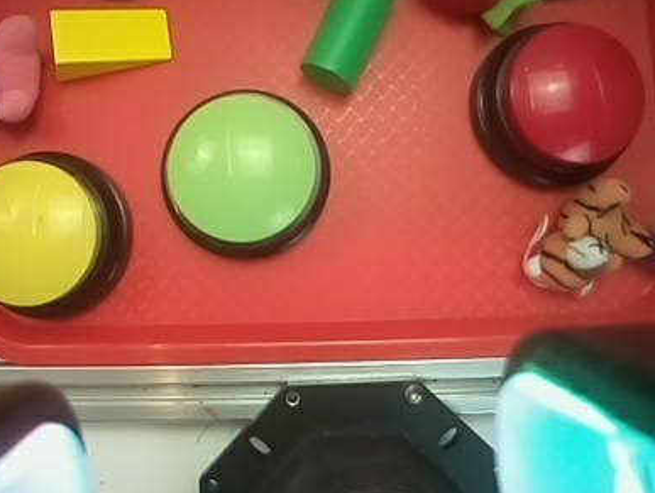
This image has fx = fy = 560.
Operator: Tell me the distance from the viewpoint to the red tray at x=413, y=256. Answer in cm. Return JSON.
Robot: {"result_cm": 30.0}
Operator: Could you estimate how far the spot at pixel x=599, y=168 is from the camera? Answer in cm. Return JSON.
Robot: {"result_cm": 28.8}
